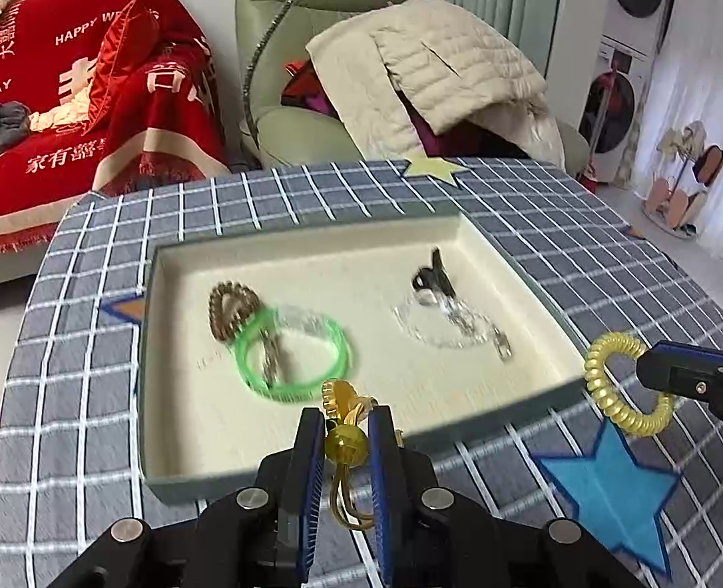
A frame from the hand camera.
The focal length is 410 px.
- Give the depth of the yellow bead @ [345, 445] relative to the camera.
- 0.114 metres.
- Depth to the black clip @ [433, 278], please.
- 0.338 metres.
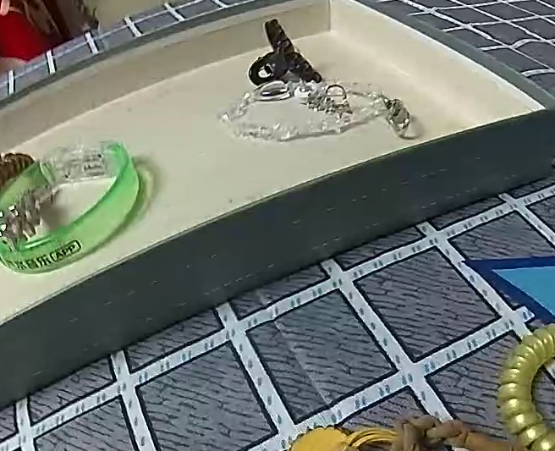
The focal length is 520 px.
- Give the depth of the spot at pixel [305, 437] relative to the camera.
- 0.130 metres.
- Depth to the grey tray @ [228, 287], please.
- 0.171 metres.
